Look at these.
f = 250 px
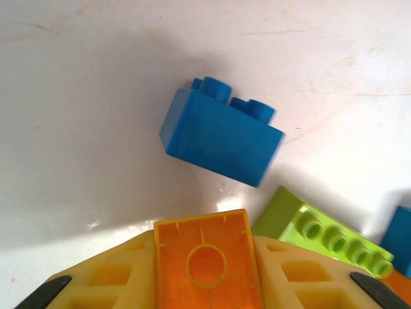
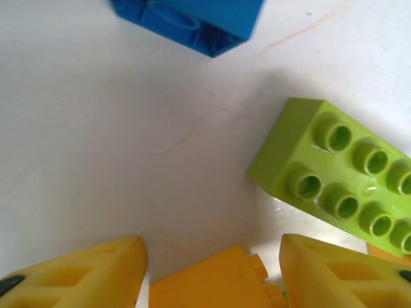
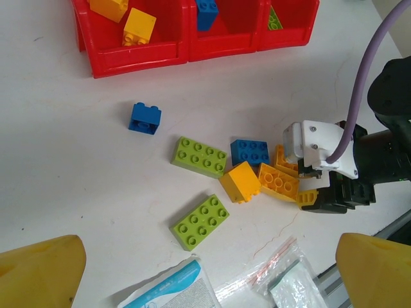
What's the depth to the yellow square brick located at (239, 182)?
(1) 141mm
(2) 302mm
2
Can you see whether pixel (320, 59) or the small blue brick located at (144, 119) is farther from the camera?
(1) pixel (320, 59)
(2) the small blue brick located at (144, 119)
1
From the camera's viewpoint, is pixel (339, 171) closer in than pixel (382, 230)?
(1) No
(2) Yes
2
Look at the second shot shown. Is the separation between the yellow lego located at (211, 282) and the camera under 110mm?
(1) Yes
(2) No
1
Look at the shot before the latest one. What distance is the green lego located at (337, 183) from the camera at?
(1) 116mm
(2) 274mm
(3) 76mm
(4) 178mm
3
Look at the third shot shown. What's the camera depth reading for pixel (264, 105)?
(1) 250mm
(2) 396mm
2
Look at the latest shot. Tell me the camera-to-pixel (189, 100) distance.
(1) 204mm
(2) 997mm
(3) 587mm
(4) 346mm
4
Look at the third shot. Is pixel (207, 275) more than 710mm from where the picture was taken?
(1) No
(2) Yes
1
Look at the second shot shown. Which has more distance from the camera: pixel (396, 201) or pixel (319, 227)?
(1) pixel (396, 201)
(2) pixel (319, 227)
2
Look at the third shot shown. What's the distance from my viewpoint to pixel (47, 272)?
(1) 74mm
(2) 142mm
1
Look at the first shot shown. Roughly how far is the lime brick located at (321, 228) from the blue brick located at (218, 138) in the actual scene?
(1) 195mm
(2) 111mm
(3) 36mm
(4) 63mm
4
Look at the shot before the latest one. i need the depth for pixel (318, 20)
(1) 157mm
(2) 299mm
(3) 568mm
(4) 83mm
4
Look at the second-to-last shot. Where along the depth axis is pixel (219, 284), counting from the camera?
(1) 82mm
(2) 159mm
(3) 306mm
1
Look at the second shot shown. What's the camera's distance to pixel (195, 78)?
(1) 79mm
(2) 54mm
1
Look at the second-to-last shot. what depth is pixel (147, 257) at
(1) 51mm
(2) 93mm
2
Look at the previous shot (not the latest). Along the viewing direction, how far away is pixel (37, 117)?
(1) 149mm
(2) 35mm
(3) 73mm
3
